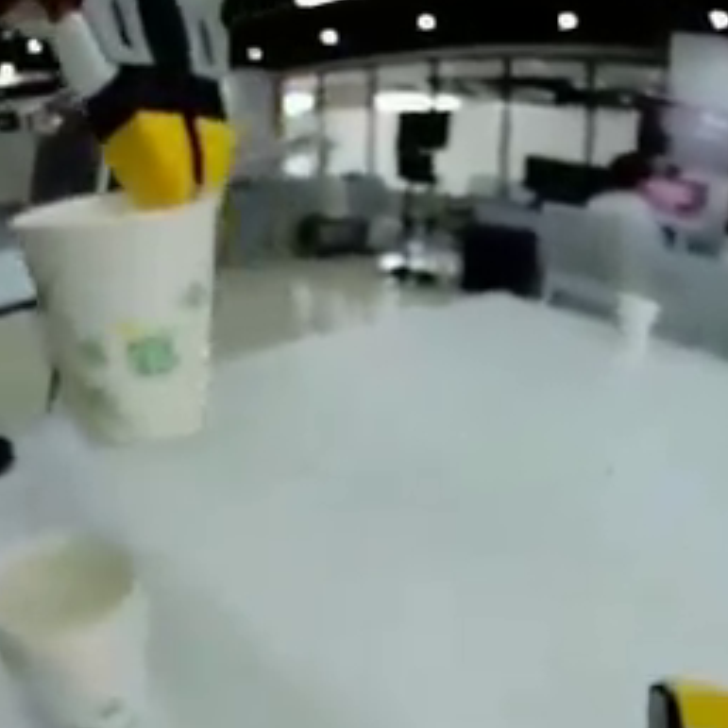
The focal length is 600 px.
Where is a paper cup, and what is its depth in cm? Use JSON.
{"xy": [123, 273], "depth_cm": 18.1}
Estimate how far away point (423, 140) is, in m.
4.798
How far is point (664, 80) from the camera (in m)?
3.975
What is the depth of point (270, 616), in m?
0.378
